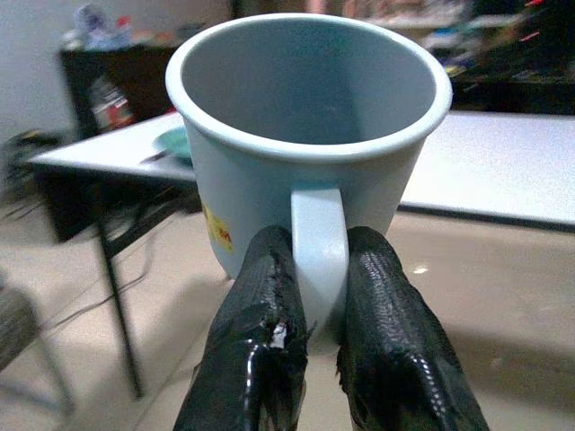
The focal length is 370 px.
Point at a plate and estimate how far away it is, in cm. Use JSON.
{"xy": [172, 141], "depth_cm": 64.5}
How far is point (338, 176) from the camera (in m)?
0.085
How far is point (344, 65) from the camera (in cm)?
13.2
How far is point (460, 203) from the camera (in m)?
0.467
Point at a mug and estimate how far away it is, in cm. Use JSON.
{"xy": [310, 111], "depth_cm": 14.9}
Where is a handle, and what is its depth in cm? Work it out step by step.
Position in the image: (318, 220)
Edges: (296, 271), (347, 269)
Span in pixels = √((347 − 296)² + (271 − 269)²) = 51 px
Physical span ≈ 1.0 cm
Depth = focal length × physical span ÷ span in pixels = 370 × 1.0 ÷ 51 = 7.3 cm
